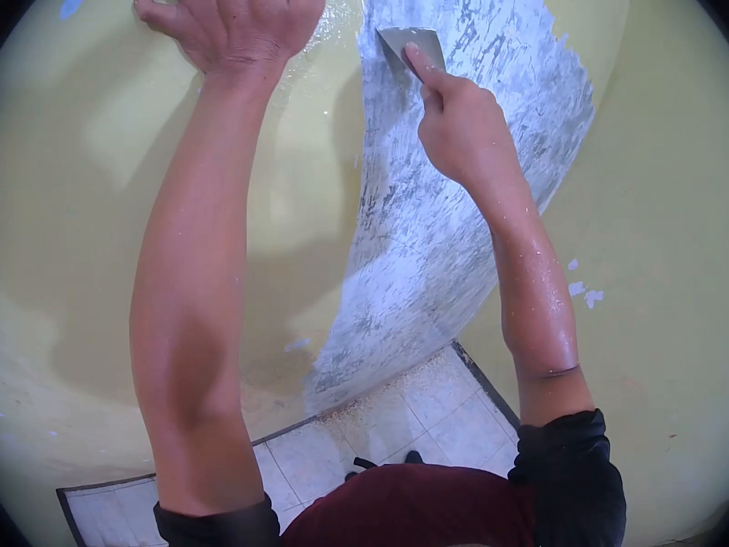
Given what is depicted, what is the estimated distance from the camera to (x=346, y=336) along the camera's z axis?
2.285 feet

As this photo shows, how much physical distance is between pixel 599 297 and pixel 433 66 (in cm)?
99.8

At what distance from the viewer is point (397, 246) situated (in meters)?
0.503

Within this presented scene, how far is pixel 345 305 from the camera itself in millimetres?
566

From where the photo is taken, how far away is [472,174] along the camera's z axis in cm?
18.7

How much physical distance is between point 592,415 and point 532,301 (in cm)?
15.0

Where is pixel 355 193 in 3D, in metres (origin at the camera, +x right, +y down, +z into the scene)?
(-0.012, -0.103, 0.353)

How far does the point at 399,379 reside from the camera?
150.1 centimetres

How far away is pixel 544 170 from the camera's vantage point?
2.001 ft

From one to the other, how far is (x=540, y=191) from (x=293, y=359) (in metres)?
0.832

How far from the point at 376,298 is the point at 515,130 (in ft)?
1.509

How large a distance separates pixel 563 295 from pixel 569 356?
7.4 centimetres

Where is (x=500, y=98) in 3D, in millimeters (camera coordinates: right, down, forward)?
(214, -277, 338)

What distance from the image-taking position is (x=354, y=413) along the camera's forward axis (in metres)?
1.330

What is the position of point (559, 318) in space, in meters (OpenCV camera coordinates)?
(0.194, 0.044, 0.226)

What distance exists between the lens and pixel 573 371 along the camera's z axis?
0.763 feet

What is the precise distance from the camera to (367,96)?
0.832 ft
